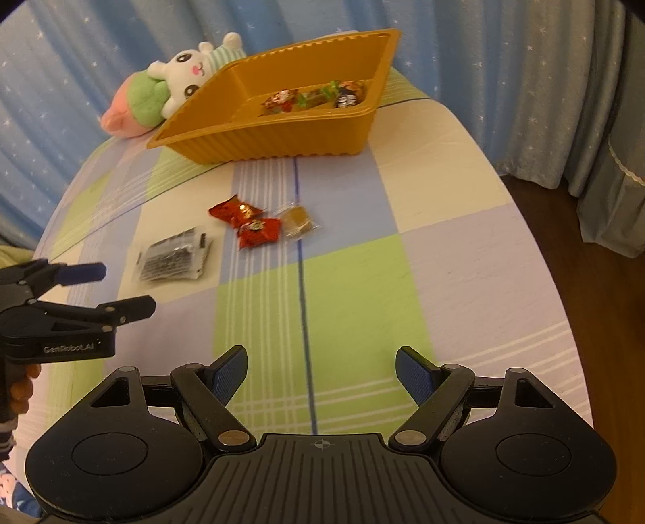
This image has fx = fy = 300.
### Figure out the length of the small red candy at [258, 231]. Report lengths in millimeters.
35 millimeters

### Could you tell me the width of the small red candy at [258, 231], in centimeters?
2.1 centimeters

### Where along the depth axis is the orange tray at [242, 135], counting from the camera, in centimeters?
26.1 centimeters

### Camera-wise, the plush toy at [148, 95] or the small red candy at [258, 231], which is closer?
the small red candy

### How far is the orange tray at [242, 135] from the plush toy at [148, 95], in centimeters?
35.2 centimeters

